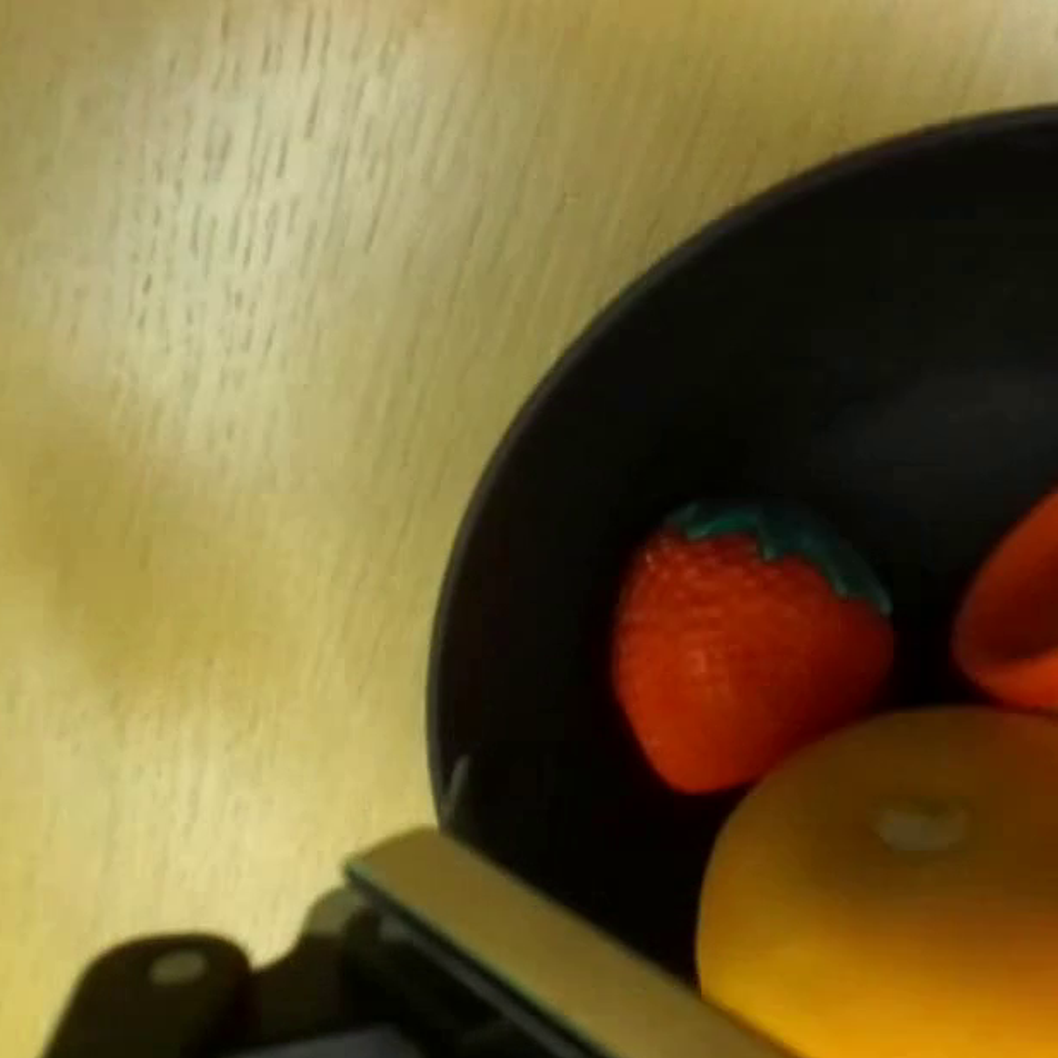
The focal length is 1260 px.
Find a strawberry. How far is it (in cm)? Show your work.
Location: (751, 640)
Opposite edges: (621, 703), (859, 557)
Apparent size = √((859 - 621)² + (703 - 557)²) = 279 px
Physical size ≈ 4.5 cm
Distance = focal length × physical size / apparent size = 1260 × 4.5 / 279 = 20.3 cm
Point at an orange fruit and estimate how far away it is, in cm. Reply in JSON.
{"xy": [950, 937], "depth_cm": 15.6}
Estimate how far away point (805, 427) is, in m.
0.21
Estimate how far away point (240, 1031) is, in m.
0.10
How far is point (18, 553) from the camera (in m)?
0.26
